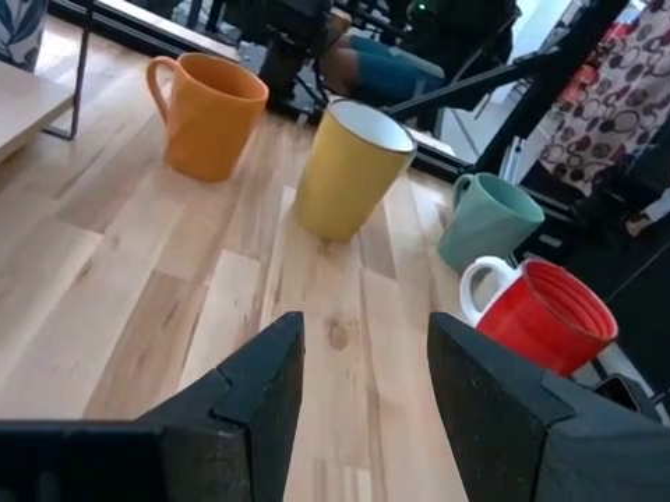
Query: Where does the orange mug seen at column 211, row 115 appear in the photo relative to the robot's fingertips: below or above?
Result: In the photo, the orange mug seen at column 211, row 115 is above the robot's fingertips.
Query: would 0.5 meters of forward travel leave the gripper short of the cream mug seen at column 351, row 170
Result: No
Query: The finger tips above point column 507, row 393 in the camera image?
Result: Yes.
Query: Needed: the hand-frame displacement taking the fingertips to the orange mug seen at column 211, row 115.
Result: The hand-frame displacement from the fingertips to the orange mug seen at column 211, row 115 is 0.119 meters to the left, 0.036 meters up and 0.329 meters forward.
